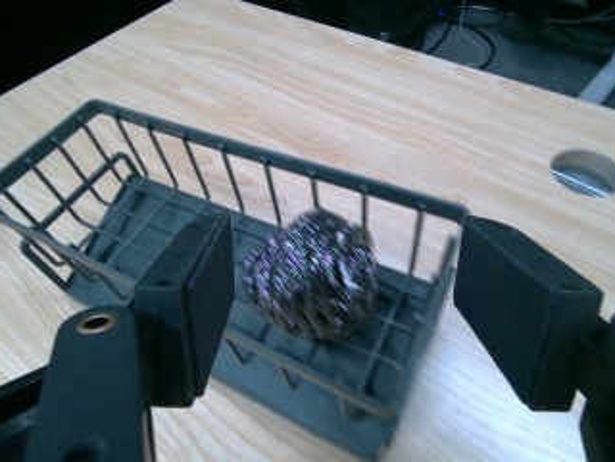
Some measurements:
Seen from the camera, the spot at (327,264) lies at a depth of 17 cm.
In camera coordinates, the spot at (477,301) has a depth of 9 cm.
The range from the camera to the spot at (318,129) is 38 cm.
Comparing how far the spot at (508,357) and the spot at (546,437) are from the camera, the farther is the spot at (546,437).
